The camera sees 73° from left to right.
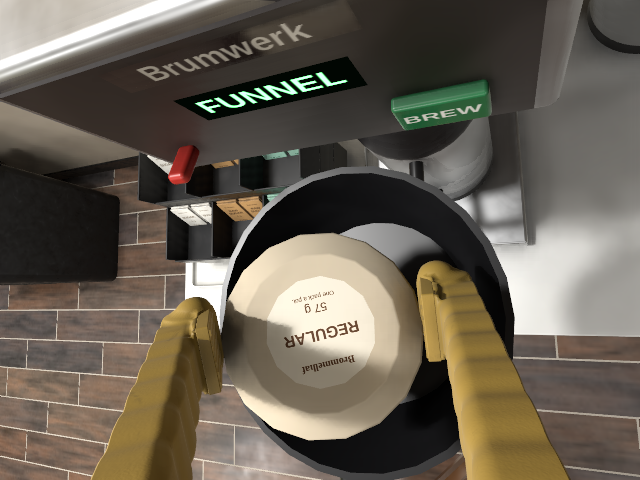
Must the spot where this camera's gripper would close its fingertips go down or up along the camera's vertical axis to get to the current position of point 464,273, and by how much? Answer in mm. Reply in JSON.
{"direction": "up", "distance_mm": 25}

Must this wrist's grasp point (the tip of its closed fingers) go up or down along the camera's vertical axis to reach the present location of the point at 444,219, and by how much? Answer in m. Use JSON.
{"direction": "up", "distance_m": 0.053}

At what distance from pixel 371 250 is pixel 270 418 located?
0.101 m

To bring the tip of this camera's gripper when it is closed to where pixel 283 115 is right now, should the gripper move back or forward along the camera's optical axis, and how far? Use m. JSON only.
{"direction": "back", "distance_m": 0.027}

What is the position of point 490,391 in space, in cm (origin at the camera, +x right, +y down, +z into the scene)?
(4.5, 4.0, 11.4)

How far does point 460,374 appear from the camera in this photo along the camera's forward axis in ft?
0.409

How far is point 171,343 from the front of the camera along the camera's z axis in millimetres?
183

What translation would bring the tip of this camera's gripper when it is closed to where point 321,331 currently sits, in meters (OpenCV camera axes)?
(0.001, 0.005, -0.012)

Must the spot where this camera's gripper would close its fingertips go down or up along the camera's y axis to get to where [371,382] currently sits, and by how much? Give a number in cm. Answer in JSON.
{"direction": "down", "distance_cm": 2.9}

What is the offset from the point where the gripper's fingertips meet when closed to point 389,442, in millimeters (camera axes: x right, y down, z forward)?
(41, 78, 22)

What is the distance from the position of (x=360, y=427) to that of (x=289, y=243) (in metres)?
0.101

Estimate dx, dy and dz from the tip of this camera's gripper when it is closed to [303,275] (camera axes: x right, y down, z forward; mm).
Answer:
(-8, -23, -5)

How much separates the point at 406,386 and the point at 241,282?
101 millimetres

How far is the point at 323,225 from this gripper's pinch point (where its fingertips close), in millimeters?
91

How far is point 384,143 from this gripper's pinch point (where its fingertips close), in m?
0.275

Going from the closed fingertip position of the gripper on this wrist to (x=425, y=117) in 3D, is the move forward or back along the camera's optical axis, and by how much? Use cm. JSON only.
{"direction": "back", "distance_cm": 3.9}

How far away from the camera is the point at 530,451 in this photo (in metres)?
0.089

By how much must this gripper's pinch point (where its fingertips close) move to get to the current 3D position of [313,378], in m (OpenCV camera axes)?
(-0.003, 0.027, -0.017)

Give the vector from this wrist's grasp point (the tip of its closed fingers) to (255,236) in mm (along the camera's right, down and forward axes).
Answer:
(-42, -43, 52)

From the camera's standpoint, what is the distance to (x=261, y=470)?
178.5 cm
